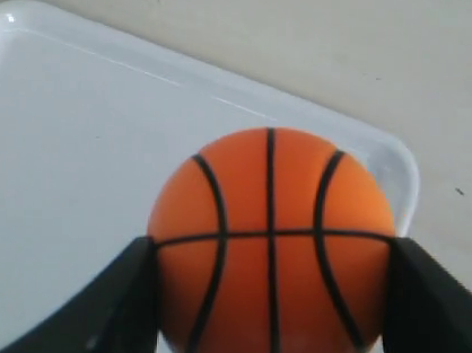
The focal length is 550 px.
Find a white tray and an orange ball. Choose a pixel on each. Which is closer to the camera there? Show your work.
White tray: pixel (64, 118), depth ≈ 30.6 cm
Orange ball: pixel (272, 227), depth ≈ 10.4 cm
Depths: 10.4 < 30.6
Answer: orange ball
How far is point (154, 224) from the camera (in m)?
0.118
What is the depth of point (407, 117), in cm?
31.6
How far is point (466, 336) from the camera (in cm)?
8.0
